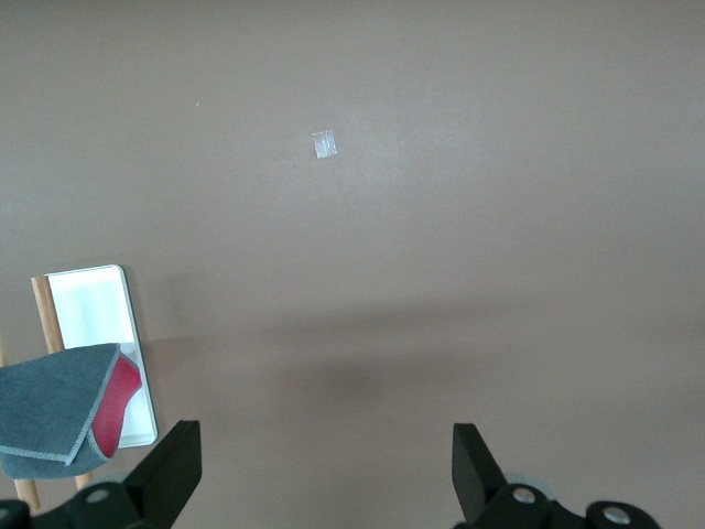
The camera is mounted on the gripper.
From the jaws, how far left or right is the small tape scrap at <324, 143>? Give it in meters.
0.028 to the left

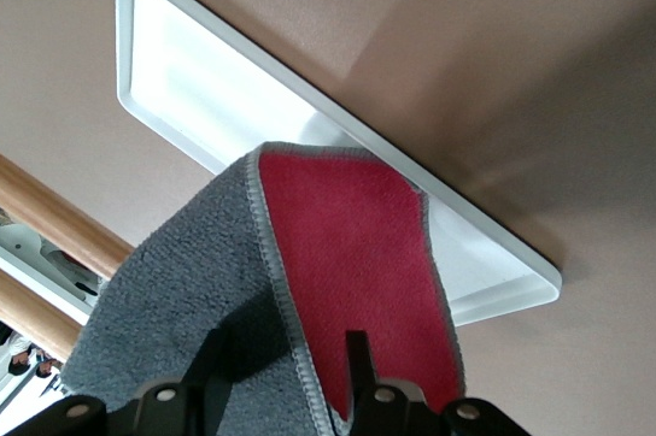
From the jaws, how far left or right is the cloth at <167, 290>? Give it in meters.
0.040 to the left

